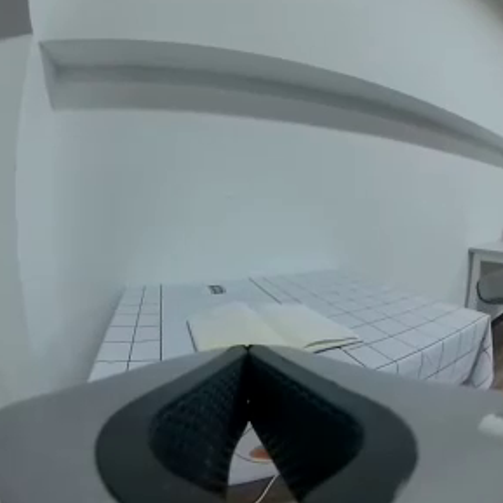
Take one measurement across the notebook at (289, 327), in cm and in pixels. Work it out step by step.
Physical span: about 31.5 cm
Edge pixels: (190, 327), (347, 327)
Apparent span = 347 - 190 = 157 px
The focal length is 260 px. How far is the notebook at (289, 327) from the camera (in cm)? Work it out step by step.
Depth = focal length * physical span / apparent span = 260 * 31.5 / 157 = 52.2 cm
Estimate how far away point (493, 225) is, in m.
1.508
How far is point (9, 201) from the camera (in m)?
0.493
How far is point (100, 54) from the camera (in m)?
0.635
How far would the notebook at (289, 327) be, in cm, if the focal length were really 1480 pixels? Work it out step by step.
Depth = focal length * physical span / apparent span = 1480 * 31.5 / 157 = 296.9 cm
